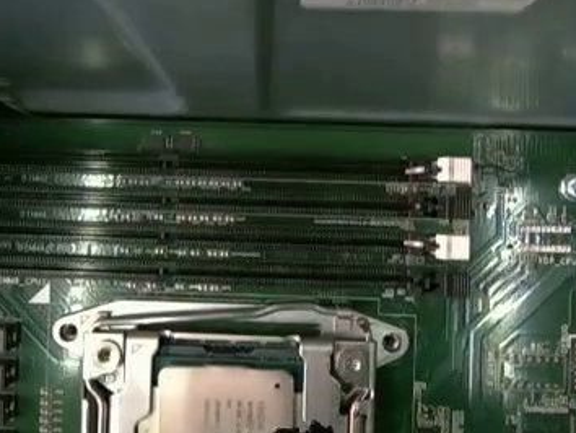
**Checking: how far is pixel (331, 293) from my camera right now in mm? Format: JSON**
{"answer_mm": 189}

**Distance of pixel (519, 424) from the lens in mm? Format: JSON**
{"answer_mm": 193}

**Is pixel (347, 199) nearer than 300 millimeters to the camera or not? Format: JSON**
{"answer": true}

**Quick check: how far is pixel (225, 127) from pixel (448, 306) in mm? Format: JSON**
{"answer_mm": 83}

**How far away does pixel (448, 306) sit from the point where this was shot in mm? Format: JSON**
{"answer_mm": 191}

